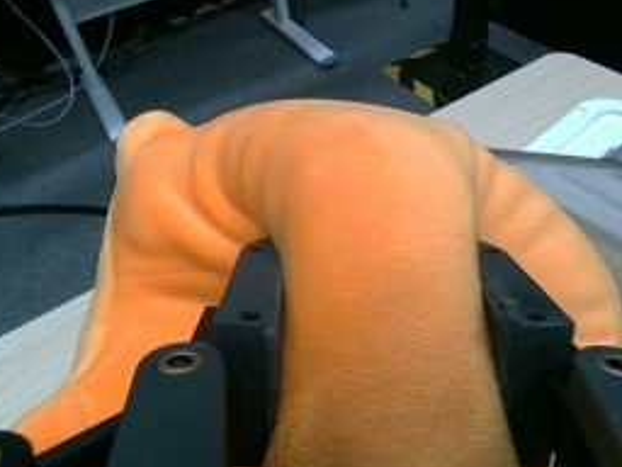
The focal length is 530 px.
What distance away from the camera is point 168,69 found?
202.0cm

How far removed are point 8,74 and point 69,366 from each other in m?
2.036

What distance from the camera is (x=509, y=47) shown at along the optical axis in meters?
1.805

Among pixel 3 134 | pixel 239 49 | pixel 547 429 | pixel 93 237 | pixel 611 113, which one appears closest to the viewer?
pixel 547 429

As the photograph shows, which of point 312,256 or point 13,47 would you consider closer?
point 312,256

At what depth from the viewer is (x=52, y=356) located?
0.395 meters

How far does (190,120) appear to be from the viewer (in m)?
1.763

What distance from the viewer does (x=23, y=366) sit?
1.283ft

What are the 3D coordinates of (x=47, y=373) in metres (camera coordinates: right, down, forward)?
(-0.192, 0.102, 0.384)

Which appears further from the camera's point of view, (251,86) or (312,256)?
(251,86)

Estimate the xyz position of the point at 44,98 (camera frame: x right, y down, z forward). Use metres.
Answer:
(-0.973, -0.492, 1.964)

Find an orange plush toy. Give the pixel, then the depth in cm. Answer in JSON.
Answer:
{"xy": [355, 280], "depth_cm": 8.6}

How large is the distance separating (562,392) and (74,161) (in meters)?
1.794

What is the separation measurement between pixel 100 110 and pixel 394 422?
1.913 meters

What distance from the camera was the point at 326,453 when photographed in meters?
0.074

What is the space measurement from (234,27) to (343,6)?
1.553 ft

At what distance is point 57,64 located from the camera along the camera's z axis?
1979 mm

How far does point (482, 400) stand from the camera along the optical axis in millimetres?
76
